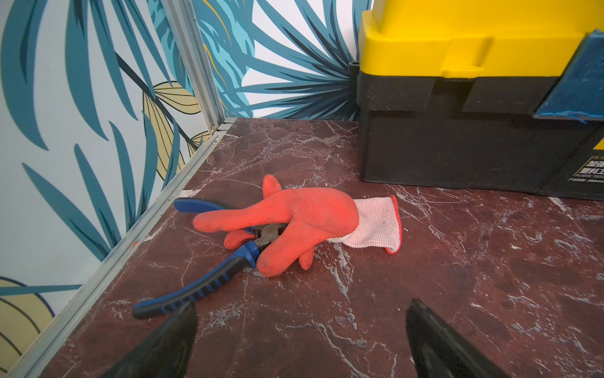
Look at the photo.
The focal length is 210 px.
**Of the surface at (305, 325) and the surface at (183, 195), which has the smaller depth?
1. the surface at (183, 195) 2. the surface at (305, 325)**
2

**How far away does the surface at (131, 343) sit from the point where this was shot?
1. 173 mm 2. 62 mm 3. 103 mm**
1

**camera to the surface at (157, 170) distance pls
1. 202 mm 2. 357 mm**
2

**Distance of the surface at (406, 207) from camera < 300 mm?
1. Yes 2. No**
1

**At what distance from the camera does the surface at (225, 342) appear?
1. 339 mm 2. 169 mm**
2

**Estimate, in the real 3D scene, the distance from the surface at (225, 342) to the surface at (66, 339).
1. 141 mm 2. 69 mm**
1

